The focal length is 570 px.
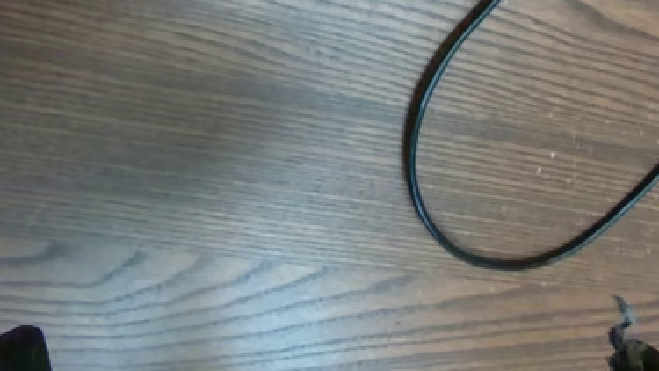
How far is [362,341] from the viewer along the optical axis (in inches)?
12.72

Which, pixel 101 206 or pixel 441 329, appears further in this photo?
pixel 441 329

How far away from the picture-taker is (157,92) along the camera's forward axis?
25.2 cm

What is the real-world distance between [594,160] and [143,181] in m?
0.23

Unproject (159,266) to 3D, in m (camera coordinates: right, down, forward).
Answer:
(-0.084, 0.039, 0.283)

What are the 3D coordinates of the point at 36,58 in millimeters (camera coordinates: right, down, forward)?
(-123, -53, 238)

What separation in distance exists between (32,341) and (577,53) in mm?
273

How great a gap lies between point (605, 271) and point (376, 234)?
0.481 feet

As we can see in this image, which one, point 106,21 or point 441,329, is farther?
point 441,329

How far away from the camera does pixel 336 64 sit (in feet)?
0.86

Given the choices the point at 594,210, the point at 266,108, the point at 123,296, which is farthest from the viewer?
the point at 594,210

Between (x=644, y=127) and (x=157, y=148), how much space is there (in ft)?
0.84

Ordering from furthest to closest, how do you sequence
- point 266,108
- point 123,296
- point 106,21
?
point 123,296, point 266,108, point 106,21

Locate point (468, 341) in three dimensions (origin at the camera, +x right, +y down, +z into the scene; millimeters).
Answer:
(82, 92, 338)

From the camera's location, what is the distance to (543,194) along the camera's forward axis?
310 mm

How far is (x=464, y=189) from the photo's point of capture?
0.30m

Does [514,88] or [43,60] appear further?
[514,88]

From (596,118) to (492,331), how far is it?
5.33 inches

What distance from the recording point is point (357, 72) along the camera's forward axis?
266mm

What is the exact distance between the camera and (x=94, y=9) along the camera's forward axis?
0.23m

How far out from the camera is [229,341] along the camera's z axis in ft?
1.00

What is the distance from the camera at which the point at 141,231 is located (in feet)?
0.90
